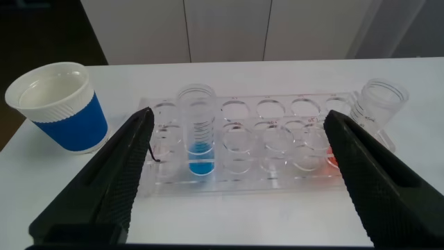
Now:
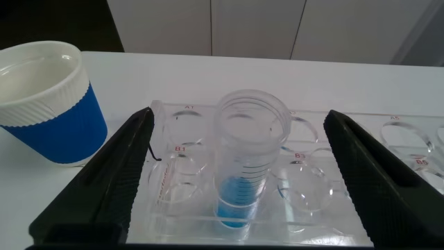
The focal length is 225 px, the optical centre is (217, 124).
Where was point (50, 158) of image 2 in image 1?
[66, 147]
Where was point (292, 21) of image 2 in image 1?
[261, 26]
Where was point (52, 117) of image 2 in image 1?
[72, 114]
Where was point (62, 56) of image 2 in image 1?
[73, 72]
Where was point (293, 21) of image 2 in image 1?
[262, 26]
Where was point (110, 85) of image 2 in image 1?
[104, 92]
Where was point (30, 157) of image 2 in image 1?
[49, 150]
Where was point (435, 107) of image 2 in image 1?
[351, 91]
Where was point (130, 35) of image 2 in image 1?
[112, 47]
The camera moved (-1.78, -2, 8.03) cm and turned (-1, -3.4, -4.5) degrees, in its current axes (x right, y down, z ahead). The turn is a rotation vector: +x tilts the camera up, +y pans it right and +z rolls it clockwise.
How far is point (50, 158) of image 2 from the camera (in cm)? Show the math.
In image 1: (66, 147)
Lens distortion: small
Without the rotation = (66, 147) rotated by (1, 3.4, 4.5) degrees = (84, 131)
Parallax in x = 84 - 50 = 34 px
Pixels from centre = 84 - 217 = -133 px
Depth = (focal length · move right - pixels from centre · move ahead) / parallax = (225 · (-1.78) - (-133) · 8.03) / 34 = (-400.5 - (-1067.99)) / 34 = 667.49 / 34 = 19.6 cm
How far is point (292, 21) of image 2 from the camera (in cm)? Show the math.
In image 1: (261, 26)
Lens distortion: small
Without the rotation = (261, 26) rotated by (1, 3.4, 4.5) degrees = (283, 24)
Parallax in x = 283 - 292 = -9 px, too small to triangulate
Depth ≈ 99.8 cm
